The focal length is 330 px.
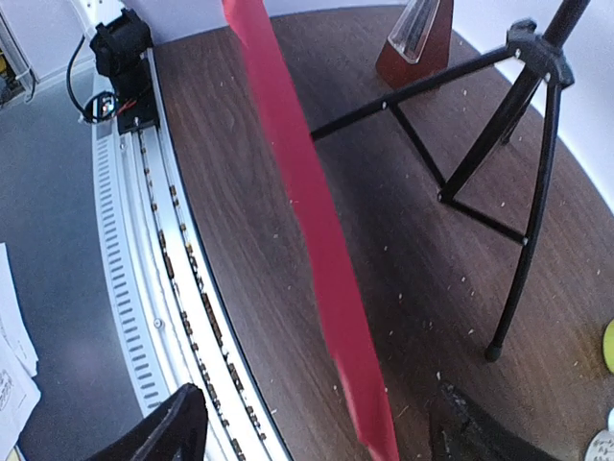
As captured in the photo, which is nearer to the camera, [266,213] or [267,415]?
[267,415]

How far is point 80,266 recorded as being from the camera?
33.8 centimetres

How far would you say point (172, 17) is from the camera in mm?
550

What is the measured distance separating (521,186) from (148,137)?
23.42 inches

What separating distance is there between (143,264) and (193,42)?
469 millimetres

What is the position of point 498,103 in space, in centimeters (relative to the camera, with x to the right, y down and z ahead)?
(37.4, -25.1, 54.7)

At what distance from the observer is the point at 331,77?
52.4 centimetres

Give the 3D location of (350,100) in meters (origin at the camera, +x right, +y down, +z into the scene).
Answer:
(0.063, -0.208, 0.500)

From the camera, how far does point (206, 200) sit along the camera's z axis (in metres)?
0.40

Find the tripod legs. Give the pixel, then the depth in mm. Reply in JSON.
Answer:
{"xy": [495, 133], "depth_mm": 285}

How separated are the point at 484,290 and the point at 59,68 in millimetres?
899

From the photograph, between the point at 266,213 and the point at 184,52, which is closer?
the point at 266,213

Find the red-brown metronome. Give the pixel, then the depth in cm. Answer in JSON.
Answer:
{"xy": [416, 38], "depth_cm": 44.7}

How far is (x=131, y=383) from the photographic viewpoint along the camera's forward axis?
11.34 inches

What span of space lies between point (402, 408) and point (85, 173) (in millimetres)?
523

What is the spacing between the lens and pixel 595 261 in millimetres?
405

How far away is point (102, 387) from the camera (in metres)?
0.28

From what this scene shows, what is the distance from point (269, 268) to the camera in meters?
0.36

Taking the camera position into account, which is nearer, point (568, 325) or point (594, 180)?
point (568, 325)
